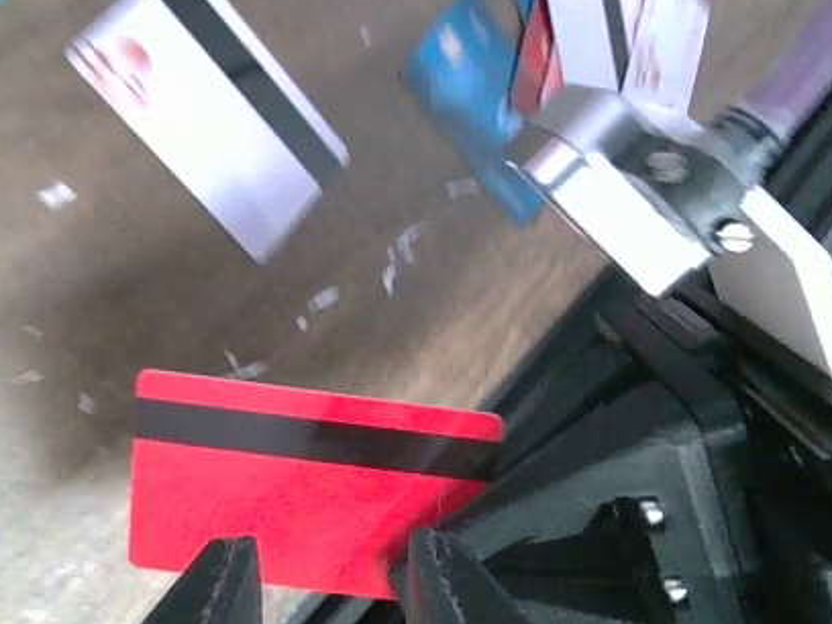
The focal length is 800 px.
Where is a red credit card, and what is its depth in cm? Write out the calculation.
Position in the image: (325, 476)
Endpoints: (132, 467), (456, 509)
Size in pixels = √((456 − 132)² + (509 − 467)²) = 327 px
Actual size ≈ 7.6 cm
Depth = focal length × actual size ÷ size in pixels = 800 × 7.6 ÷ 327 = 18.6 cm
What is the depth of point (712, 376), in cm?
17.5
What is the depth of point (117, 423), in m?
0.238
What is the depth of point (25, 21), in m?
0.222
